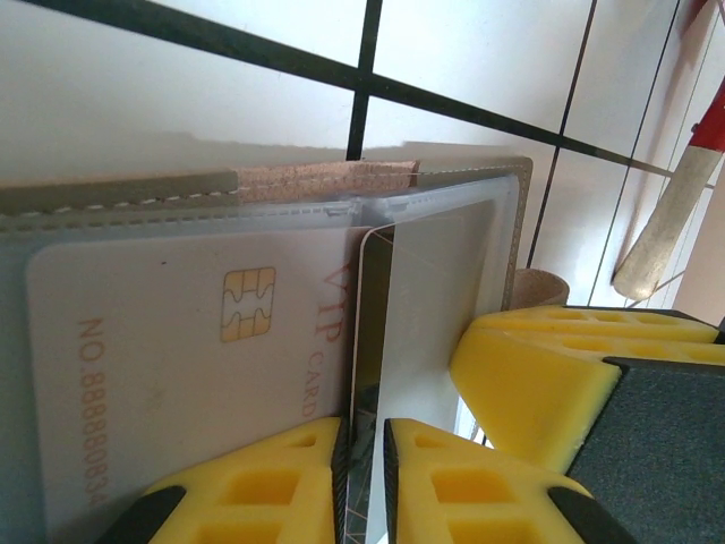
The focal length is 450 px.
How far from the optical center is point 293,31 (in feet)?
0.23

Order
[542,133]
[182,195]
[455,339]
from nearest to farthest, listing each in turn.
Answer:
[182,195] < [455,339] < [542,133]

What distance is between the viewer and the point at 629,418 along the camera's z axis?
8.7cm

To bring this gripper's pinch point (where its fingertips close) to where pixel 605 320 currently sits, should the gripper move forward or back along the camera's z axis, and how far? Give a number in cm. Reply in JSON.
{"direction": "forward", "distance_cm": 3.2}

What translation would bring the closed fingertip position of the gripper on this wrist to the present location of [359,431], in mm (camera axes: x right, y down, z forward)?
(-2, -1, 1)

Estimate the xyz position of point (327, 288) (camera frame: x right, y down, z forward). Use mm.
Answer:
(-6, 2, 78)

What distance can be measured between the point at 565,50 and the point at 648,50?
3.55 inches

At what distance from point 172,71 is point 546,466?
0.321ft

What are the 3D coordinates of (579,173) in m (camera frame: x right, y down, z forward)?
(0.087, -0.040, 0.177)

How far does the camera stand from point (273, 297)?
71mm

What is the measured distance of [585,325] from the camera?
0.12 metres

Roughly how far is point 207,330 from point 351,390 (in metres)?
0.04

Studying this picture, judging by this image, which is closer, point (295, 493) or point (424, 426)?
point (295, 493)

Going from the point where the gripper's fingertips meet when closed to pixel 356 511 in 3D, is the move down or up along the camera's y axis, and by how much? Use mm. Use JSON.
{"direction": "down", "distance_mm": 20}

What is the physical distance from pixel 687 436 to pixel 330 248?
76mm

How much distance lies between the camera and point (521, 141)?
0.13 m

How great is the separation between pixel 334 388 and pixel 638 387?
0.192 ft

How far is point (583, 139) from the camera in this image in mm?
170

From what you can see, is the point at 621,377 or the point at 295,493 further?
the point at 621,377

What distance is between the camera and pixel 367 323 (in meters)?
0.09

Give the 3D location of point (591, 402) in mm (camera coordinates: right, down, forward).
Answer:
(46, 25, 88)

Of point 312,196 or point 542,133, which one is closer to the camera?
point 312,196

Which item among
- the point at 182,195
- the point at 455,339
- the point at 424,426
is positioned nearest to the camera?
the point at 182,195

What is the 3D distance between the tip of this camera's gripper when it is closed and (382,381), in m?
0.01

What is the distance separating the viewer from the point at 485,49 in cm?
10.6

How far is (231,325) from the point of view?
0.217ft

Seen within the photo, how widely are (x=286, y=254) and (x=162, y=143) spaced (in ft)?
0.08
